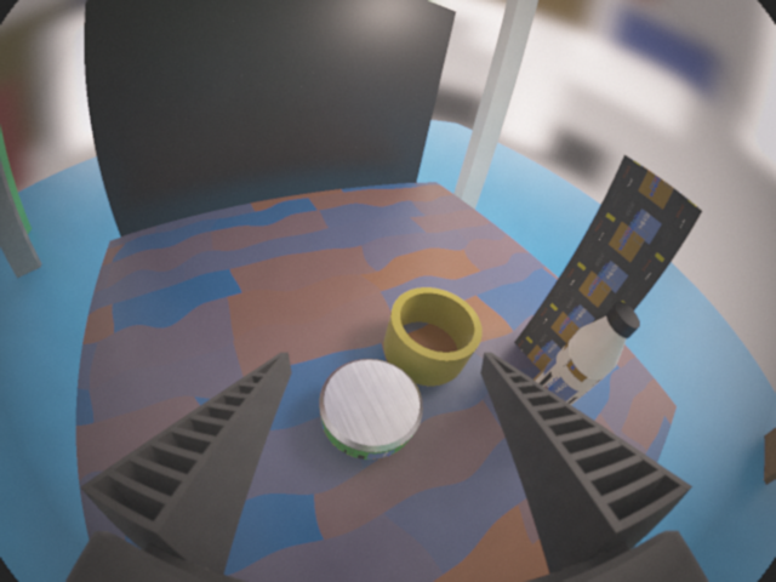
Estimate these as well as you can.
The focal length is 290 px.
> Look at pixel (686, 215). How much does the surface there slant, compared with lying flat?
90°.
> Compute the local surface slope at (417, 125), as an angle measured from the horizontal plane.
90°.
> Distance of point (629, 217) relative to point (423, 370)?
23.2 cm.
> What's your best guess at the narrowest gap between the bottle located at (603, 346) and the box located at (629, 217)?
0.8 cm.
